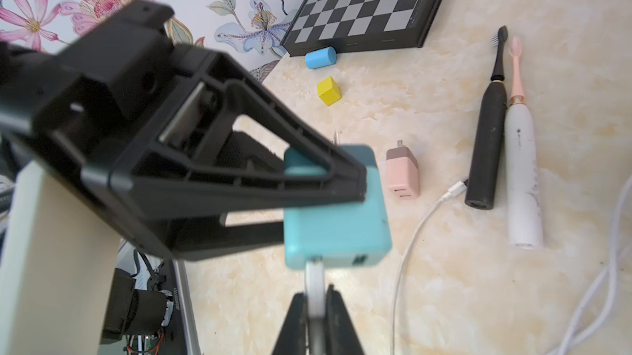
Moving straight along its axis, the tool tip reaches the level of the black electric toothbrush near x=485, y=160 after 177 millimetres.
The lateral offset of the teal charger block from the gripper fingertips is 8 millimetres to the right.
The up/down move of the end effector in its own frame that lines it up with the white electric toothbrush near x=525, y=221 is 59 millimetres down.
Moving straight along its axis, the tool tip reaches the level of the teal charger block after 13 millimetres.
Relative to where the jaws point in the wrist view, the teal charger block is 22 millimetres up.
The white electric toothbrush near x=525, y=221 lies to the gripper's right.
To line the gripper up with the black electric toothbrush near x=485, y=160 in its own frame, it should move 168 millimetres to the right and 33 millimetres down.
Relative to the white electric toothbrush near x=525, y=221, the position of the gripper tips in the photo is lower.
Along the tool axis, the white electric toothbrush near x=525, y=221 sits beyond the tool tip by 120 millimetres.
